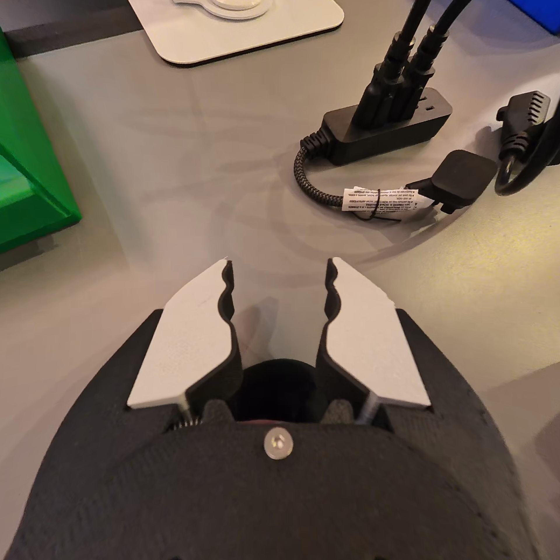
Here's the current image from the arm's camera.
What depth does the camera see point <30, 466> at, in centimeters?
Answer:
13
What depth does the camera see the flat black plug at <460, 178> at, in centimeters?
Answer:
17
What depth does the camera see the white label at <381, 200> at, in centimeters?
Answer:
18
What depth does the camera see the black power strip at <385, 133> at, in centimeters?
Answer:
19
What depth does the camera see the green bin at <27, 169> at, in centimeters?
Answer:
13
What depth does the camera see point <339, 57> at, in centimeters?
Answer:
25
